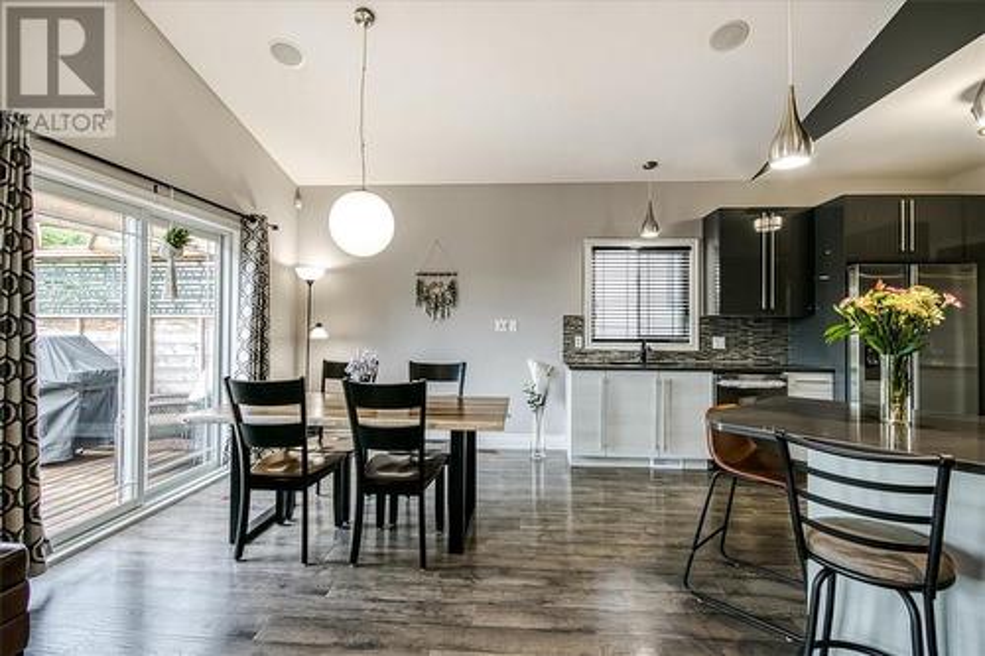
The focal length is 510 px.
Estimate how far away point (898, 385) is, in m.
1.960
